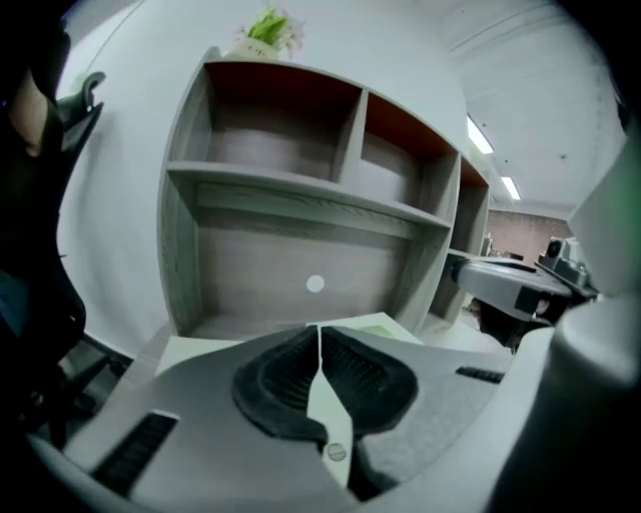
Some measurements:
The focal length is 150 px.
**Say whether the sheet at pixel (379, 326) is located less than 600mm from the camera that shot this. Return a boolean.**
True

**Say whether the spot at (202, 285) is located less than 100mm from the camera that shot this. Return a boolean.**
False

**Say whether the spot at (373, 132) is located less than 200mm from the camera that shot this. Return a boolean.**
False

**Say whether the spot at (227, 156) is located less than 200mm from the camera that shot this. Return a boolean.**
False

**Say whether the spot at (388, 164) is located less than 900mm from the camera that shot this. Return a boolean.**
True

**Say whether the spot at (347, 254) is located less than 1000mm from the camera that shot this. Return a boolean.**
True

